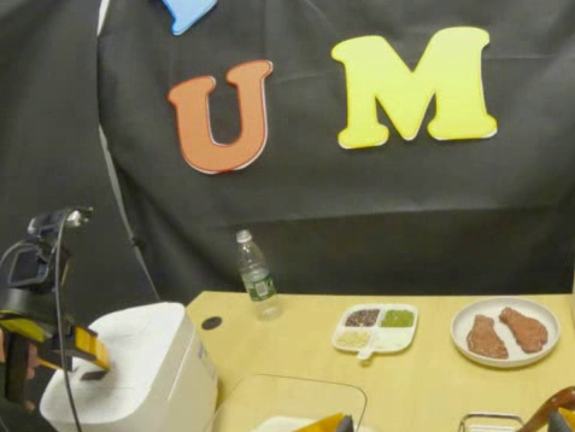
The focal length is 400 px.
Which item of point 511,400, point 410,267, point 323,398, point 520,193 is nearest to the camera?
point 511,400

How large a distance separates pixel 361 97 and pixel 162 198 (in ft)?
1.96

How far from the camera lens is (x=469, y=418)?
0.42 metres

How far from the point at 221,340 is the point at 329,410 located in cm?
36.1

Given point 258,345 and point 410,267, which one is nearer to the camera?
point 258,345

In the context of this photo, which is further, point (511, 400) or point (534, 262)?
point (534, 262)

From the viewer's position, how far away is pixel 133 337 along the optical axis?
627mm

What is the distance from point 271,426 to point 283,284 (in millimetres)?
526

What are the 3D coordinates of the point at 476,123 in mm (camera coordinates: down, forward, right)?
(-239, 747, 386)

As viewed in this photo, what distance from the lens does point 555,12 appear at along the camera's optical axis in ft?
1.97

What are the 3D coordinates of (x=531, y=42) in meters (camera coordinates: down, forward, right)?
(-0.457, 0.648, 0.465)

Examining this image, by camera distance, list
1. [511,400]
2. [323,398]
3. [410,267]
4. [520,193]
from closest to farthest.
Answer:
[511,400] < [323,398] < [520,193] < [410,267]

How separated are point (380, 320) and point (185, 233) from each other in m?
0.60

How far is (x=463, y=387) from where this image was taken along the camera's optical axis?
48.5 cm

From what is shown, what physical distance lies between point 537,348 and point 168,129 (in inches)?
40.84

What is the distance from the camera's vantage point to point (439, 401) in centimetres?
47.6

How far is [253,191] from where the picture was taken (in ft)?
3.23

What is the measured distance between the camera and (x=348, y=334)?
2.326ft

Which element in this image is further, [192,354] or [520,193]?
[520,193]

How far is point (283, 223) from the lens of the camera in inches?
38.34

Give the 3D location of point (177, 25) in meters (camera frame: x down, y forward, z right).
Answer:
(-0.610, 0.962, -0.385)

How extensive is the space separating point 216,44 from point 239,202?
18.99 inches

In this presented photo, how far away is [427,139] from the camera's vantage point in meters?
0.80
